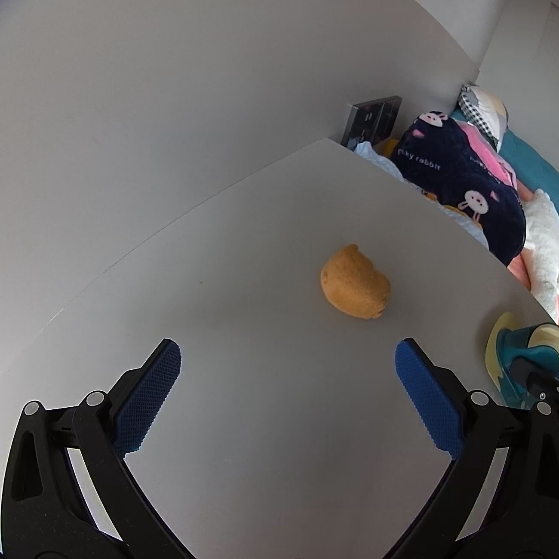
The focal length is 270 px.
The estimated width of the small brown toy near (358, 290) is 3.2 centimetres.
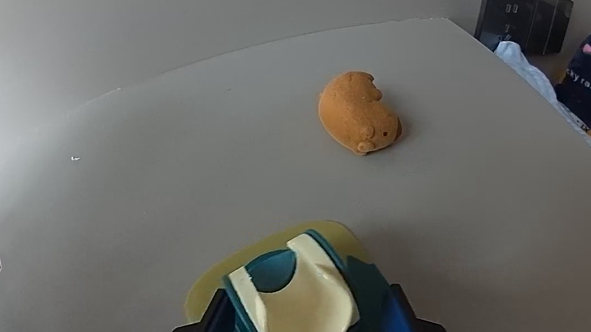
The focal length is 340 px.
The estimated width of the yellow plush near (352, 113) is 3.2 centimetres.
